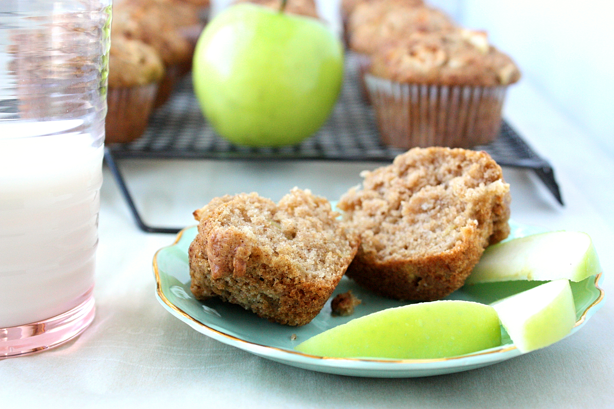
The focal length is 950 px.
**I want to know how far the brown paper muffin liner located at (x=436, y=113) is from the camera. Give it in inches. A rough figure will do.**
19 in.

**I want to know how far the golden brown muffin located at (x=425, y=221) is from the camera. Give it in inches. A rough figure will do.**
13 in.

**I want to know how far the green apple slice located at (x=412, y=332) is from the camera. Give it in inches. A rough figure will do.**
11 in.

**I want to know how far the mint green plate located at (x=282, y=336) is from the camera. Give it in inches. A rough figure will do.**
12 in.

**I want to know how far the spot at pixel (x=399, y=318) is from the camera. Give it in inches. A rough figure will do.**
11 in.

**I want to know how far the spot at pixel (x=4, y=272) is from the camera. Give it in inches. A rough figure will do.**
11 in.

